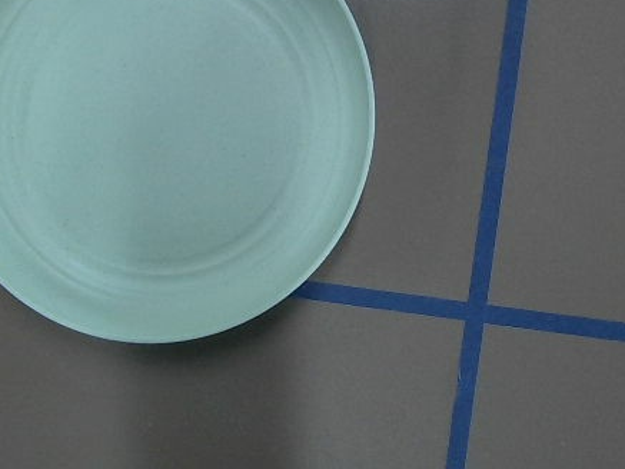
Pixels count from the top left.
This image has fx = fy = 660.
What's the depth of the point at (469, 206) in this frame in inches? Answer: Roughly 14.1 inches.
How far away from the viewer does the point at (7, 33) sit in inches? Answer: Roughly 13.5 inches.
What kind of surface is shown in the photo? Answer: A grey surface with blue lines
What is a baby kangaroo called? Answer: A joey
depth from camera for the point at (261, 132)
Give it in inches. Answer: Roughly 13.9 inches.
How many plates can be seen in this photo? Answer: There is one plate.
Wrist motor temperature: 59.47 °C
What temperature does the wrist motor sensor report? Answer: 59.47 °C
depth of the green plate located at (150, 117)
Give it in inches. Answer: Roughly 13.9 inches.
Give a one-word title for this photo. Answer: Plate
